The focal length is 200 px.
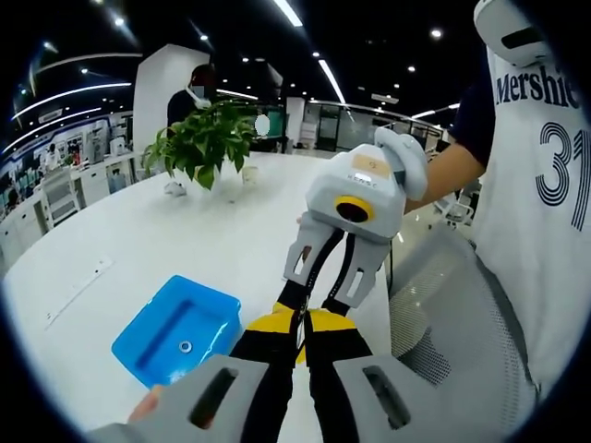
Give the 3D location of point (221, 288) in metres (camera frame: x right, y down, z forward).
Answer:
(-0.136, 0.116, 0.308)

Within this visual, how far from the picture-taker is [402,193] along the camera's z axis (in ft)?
0.427

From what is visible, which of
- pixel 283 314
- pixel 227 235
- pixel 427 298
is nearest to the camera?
pixel 283 314

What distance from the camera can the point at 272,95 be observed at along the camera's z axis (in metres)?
1.652

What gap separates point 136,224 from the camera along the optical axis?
0.441 m

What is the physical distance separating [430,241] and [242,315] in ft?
1.154

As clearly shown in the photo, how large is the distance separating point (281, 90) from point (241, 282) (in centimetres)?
200.3

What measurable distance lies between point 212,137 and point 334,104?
6042 millimetres

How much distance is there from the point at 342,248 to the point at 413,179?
0.349 metres

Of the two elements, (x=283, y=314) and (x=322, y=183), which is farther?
(x=322, y=183)

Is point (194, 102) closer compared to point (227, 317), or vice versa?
point (227, 317)

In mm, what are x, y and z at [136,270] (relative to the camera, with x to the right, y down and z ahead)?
(-342, 102, 293)

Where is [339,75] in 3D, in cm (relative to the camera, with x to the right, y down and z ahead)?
(100.4, -365.6, 373.5)

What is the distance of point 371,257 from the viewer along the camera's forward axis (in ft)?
0.515

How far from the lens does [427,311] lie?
0.248m

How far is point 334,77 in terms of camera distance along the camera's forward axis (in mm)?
3850

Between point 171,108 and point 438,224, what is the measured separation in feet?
5.367

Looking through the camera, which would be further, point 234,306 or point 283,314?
point 234,306

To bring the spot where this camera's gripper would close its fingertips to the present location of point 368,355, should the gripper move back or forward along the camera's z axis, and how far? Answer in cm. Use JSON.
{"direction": "back", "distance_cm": 5.7}

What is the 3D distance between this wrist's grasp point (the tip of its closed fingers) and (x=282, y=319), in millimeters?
22

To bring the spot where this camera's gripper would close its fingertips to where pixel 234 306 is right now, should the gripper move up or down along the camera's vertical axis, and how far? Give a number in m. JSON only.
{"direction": "down", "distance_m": 0.053}

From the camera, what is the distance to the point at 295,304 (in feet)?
0.500

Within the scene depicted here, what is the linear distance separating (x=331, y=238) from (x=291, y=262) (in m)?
0.041

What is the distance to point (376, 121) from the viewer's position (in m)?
5.185

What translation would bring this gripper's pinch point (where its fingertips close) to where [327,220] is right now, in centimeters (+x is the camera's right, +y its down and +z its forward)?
(2.1, -6.1, 4.9)

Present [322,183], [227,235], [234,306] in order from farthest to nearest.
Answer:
[227,235] → [234,306] → [322,183]

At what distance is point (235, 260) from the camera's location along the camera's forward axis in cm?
38.1
